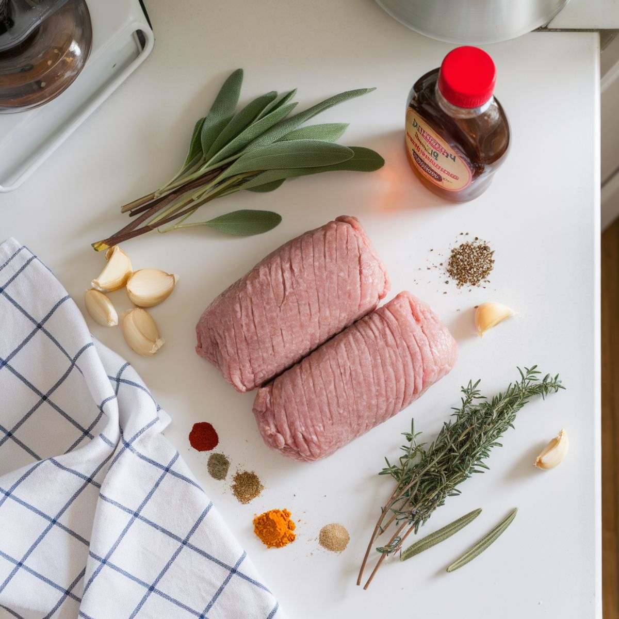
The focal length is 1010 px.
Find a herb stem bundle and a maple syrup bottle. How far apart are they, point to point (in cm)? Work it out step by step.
Herb stem bundle: pixel (245, 160), depth ≈ 60.2 cm
Maple syrup bottle: pixel (457, 126), depth ≈ 55.3 cm
Offset across the image ≈ 12.0 cm
Depth offset = 60.2 - 55.3 = 4.9 cm
Total distance = sqrt(offset across the image^2 + depth offset^2) = sqrt(12.0^2 + 4.9^2) = 13.0 cm
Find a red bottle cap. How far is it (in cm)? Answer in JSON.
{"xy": [467, 77], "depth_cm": 52.5}
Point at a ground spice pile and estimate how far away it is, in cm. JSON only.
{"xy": [470, 263], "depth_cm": 61.3}
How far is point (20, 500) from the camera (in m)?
0.590
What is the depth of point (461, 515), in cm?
59.9
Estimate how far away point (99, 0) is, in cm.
58.0
